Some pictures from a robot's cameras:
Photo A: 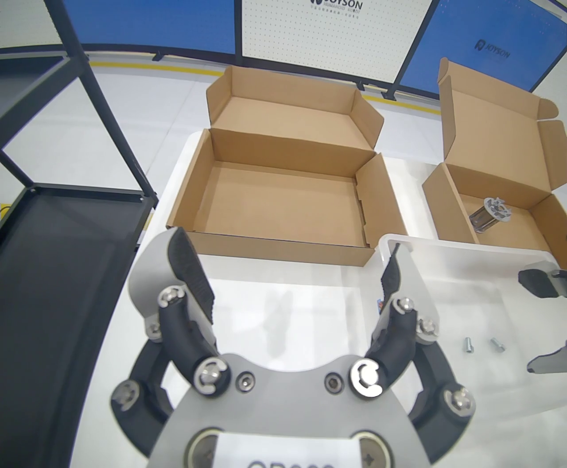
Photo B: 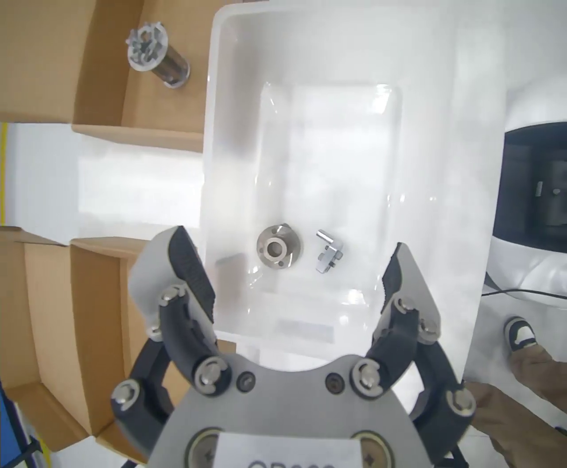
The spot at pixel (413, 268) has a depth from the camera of 100mm.
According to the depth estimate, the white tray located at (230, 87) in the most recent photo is 201mm from the camera.
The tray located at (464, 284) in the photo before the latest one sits 345mm from the camera.
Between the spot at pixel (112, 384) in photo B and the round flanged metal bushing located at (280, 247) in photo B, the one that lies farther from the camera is the spot at pixel (112, 384) in photo B.
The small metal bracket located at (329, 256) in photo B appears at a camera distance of 249mm.
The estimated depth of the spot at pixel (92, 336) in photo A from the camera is 388mm.
